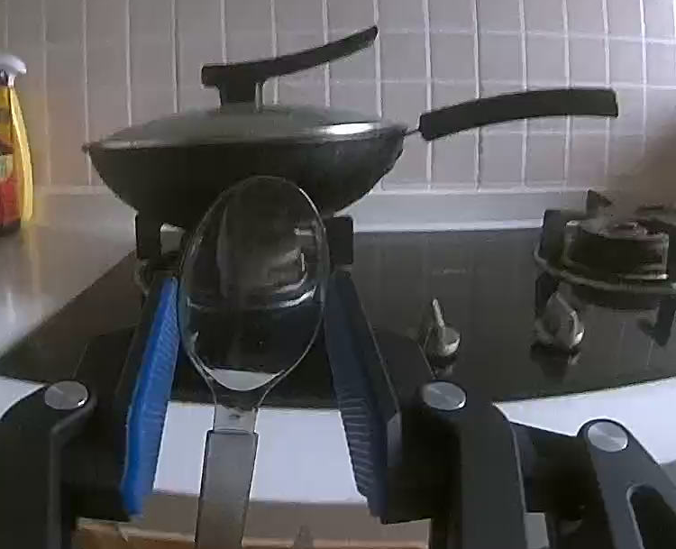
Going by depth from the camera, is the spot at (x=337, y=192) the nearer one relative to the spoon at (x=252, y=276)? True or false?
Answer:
false
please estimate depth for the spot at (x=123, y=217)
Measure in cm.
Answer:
The distance from the camera to the spot at (x=123, y=217) is 79.4 cm.
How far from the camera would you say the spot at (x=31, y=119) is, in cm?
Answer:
Along the camera's viewing axis, the spot at (x=31, y=119) is 76.2 cm out.
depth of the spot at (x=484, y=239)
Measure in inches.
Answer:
From the lens, the spot at (x=484, y=239) is about 26.8 in away.
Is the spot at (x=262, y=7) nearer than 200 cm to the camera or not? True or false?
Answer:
true
